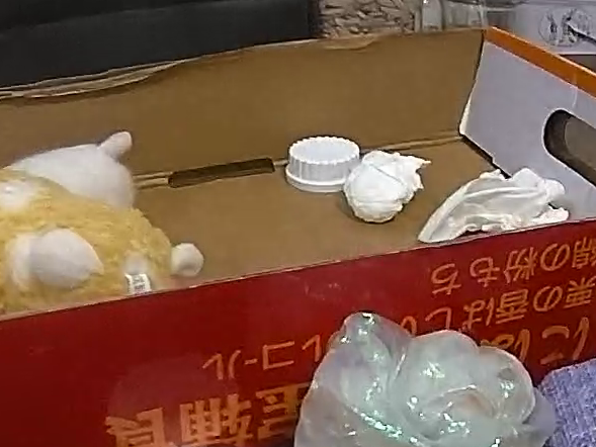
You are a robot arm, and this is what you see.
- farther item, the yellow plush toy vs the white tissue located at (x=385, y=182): The white tissue.
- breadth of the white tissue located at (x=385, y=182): 3.4 cm.
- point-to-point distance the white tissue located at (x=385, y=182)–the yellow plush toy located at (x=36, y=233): 17.2 cm.
